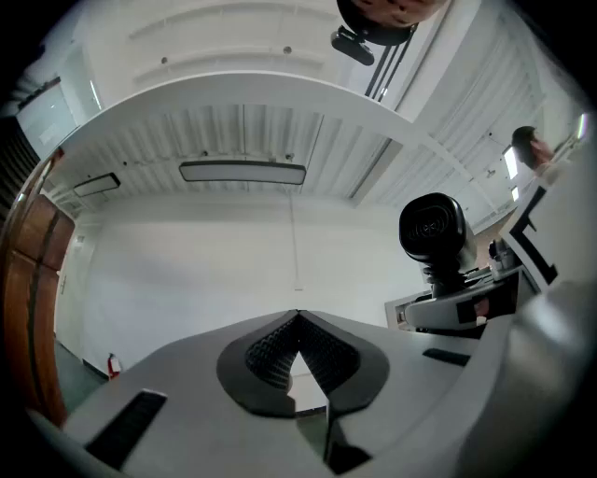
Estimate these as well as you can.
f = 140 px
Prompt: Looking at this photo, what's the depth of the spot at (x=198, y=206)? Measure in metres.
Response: It's roughly 1.513 m from the lens.

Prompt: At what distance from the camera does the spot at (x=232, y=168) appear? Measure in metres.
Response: 1.086 m, roughly.

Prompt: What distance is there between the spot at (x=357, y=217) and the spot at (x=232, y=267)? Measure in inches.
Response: I get 68.3 in.

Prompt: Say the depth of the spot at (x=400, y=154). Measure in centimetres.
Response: Looks like 118.8 cm.

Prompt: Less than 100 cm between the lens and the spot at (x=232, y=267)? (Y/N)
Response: N.

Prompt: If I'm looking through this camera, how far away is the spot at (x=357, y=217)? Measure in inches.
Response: It's 76.2 in away.

